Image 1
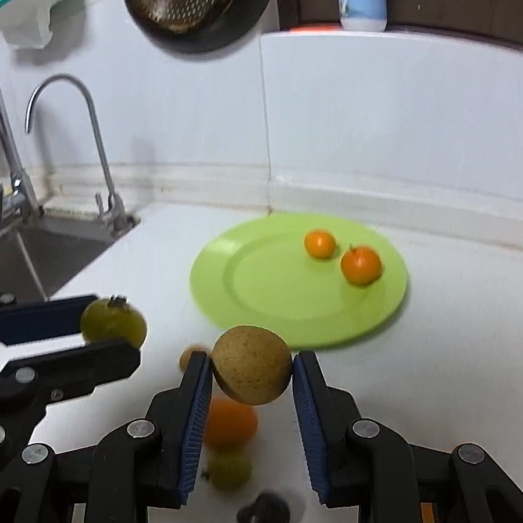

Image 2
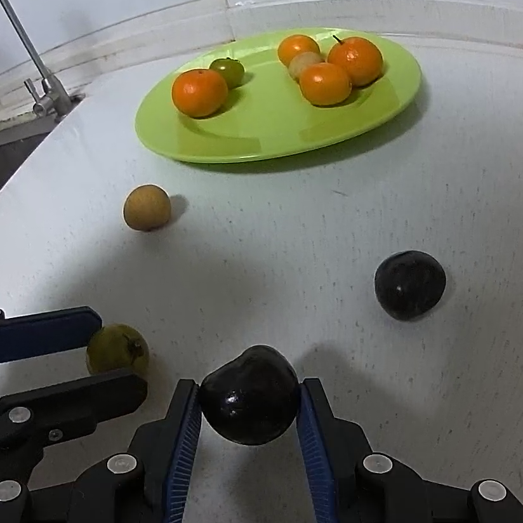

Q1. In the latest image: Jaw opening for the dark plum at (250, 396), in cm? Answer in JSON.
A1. {"answer_cm": 2.9}

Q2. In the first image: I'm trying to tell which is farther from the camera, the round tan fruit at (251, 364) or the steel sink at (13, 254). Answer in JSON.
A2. {"answer": "steel sink"}

